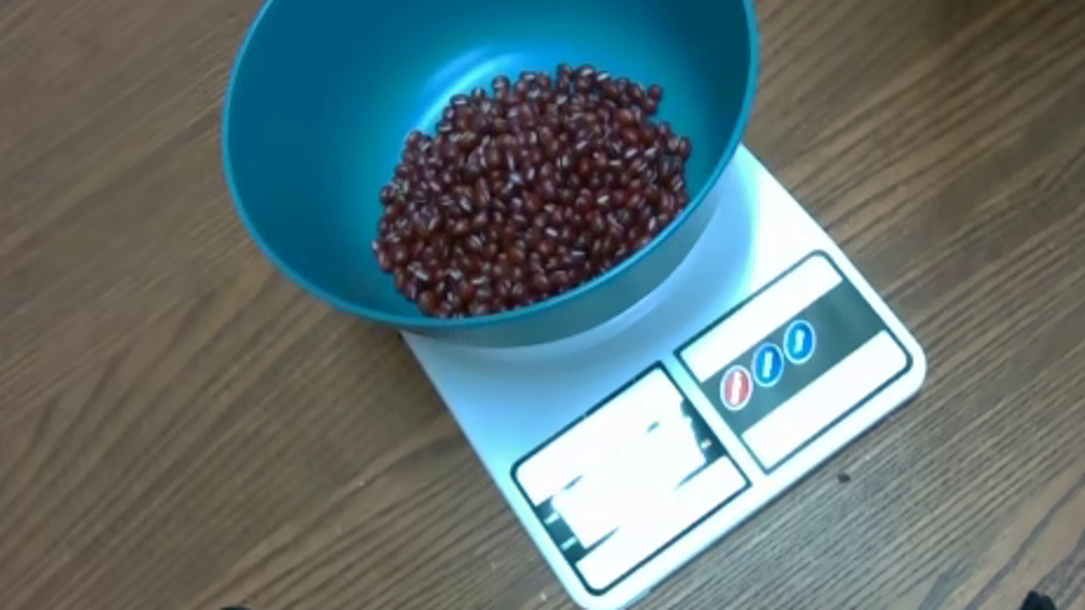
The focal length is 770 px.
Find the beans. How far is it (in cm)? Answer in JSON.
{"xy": [526, 180], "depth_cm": 27.1}
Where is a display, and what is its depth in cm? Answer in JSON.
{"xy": [624, 474], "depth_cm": 27.1}
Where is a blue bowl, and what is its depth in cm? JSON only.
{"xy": [316, 64], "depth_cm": 26.5}
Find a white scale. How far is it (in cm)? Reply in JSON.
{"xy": [796, 373], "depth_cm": 27.4}
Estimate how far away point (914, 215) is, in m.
0.305
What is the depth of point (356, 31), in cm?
27.3
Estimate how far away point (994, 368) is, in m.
0.282
